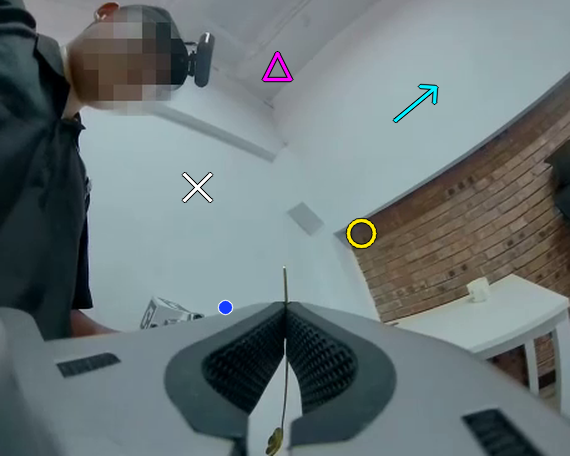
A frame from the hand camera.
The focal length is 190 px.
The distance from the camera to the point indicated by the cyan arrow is 78 cm.
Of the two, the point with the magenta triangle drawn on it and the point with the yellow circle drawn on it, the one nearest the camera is the point with the yellow circle drawn on it.
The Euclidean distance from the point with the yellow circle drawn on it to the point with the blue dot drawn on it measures 99 cm.
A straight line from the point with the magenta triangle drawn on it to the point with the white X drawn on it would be 174 cm long.
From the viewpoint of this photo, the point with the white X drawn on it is 93 cm away.
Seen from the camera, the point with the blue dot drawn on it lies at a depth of 74 cm.
